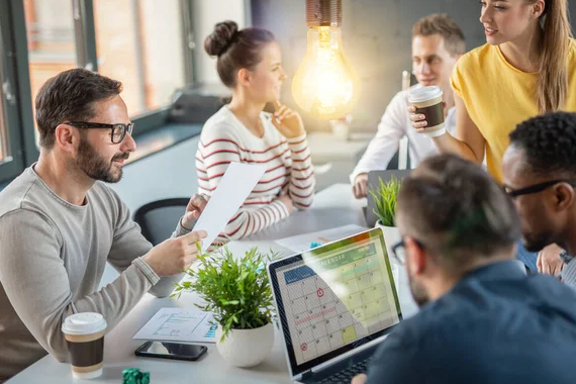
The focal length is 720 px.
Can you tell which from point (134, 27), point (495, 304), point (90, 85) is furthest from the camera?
point (134, 27)

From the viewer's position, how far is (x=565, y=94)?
219cm

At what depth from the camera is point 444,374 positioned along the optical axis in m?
0.96

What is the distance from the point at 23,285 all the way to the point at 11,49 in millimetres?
1570

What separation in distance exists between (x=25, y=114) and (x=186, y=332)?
162 centimetres

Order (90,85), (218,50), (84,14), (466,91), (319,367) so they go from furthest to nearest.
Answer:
(84,14) → (218,50) → (466,91) → (90,85) → (319,367)

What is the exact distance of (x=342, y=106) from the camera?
2.07m

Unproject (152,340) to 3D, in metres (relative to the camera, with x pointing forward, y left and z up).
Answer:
(1.69, 0.32, -0.35)

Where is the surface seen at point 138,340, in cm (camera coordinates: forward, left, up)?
(170, 35, -35)

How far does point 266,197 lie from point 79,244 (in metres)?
1.01

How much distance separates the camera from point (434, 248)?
3.50 feet

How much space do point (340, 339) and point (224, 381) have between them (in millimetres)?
269

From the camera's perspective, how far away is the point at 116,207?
2.07 meters

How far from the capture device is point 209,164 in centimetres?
261

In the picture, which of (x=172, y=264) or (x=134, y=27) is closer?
(x=172, y=264)

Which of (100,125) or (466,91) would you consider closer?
(100,125)

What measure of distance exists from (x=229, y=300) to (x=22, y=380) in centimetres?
47

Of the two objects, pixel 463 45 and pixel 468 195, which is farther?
pixel 463 45

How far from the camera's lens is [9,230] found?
165 cm

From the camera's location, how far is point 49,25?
3.32 m

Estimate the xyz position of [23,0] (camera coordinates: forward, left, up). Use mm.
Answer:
(2897, 1063, 770)

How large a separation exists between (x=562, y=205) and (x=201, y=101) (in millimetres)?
3031

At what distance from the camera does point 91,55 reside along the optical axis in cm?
342
